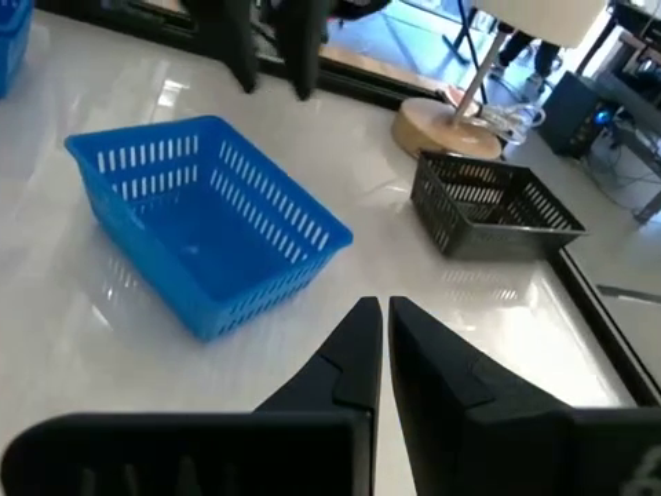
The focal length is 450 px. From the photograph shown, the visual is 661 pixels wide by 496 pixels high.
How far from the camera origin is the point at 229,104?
490mm

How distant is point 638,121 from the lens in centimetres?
310.8

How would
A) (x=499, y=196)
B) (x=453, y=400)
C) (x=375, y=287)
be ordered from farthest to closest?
(x=499, y=196), (x=375, y=287), (x=453, y=400)

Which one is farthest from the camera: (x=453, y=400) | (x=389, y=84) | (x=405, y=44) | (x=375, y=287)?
(x=405, y=44)

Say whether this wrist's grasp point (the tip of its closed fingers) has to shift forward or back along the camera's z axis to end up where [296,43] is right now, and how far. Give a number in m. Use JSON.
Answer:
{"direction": "forward", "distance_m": 0.093}

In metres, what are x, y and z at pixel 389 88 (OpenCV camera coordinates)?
(0.088, -0.237, 0.665)

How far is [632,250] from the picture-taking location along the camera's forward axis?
8.118ft

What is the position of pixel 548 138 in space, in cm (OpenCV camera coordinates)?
(166.4, -83.5, 332.7)

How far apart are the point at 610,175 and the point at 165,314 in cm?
372.3

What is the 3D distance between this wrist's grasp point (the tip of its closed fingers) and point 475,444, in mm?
56

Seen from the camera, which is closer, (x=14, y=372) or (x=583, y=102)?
(x=14, y=372)

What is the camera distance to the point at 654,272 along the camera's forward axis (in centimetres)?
235.4

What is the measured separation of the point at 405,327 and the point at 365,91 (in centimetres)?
57.4

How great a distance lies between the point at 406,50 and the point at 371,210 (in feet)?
11.132

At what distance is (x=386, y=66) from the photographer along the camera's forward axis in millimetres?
713

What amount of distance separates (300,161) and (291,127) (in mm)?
68

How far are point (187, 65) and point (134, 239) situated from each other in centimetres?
33.5

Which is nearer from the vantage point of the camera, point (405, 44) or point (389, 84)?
point (389, 84)

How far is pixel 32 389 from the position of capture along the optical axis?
0.220 metres

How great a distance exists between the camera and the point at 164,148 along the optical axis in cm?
32.3

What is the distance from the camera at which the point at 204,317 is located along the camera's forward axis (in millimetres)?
247

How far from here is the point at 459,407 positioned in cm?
5.8

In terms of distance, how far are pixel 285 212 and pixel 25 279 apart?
16.0cm

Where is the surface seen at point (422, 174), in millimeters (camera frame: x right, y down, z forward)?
(88, -71, 427)

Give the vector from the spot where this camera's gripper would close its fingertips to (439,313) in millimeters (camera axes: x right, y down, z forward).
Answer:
(70, 32, 240)

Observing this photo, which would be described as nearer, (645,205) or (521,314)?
(521,314)

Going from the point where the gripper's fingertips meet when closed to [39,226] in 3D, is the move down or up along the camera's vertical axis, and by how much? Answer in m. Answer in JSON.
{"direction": "up", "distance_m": 0.032}
